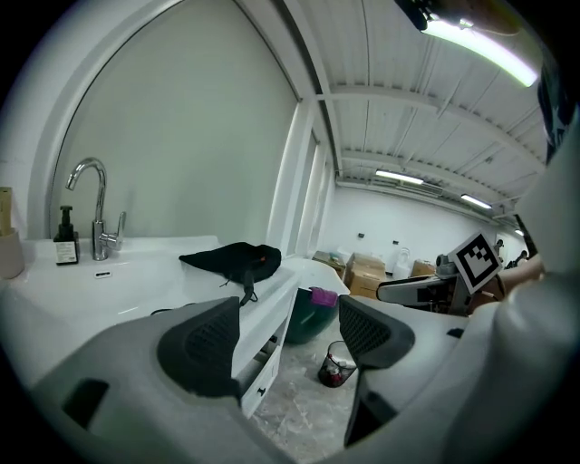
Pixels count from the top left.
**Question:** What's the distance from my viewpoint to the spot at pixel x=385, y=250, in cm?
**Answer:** 386.8 cm.

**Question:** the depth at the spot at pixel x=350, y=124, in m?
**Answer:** 2.001 m.

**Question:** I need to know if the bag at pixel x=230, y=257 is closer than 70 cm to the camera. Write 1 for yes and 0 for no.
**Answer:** 1

